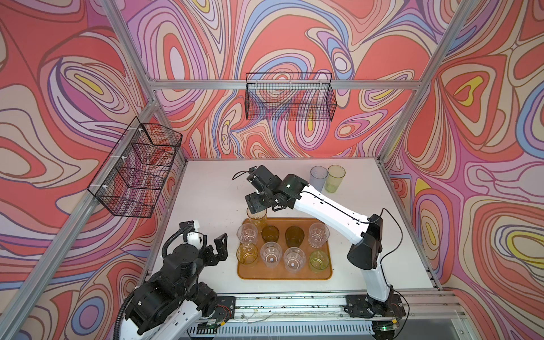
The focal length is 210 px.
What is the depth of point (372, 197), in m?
1.060
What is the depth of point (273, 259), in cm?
84.9
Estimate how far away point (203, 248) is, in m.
0.554
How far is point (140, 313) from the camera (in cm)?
43.4
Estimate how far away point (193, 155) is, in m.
1.254
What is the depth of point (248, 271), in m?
0.829
